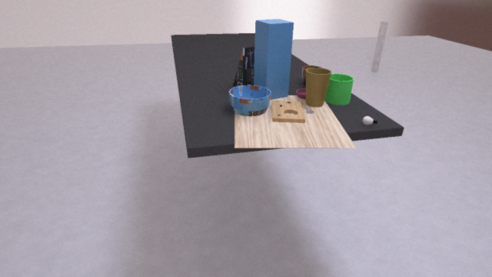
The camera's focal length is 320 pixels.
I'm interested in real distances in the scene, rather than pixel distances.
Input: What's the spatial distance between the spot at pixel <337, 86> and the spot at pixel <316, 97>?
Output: 3 inches
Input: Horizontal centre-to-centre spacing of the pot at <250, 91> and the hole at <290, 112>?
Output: 5 inches
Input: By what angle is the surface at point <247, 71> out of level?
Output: 90°
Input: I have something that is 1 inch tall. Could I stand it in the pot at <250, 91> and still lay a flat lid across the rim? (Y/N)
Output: Y
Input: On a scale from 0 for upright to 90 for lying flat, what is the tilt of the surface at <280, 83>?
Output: 0°
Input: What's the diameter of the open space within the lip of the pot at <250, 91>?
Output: 5 inches
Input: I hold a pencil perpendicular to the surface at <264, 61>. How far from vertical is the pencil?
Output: 90°
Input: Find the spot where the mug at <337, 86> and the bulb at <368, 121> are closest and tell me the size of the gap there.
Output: 5 inches
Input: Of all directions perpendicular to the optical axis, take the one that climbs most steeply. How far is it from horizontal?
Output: 62°
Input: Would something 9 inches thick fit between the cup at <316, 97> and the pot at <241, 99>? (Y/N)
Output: N
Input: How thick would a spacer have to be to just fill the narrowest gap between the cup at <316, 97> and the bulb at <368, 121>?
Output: 6 inches
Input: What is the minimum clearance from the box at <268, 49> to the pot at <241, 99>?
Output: 1 inch
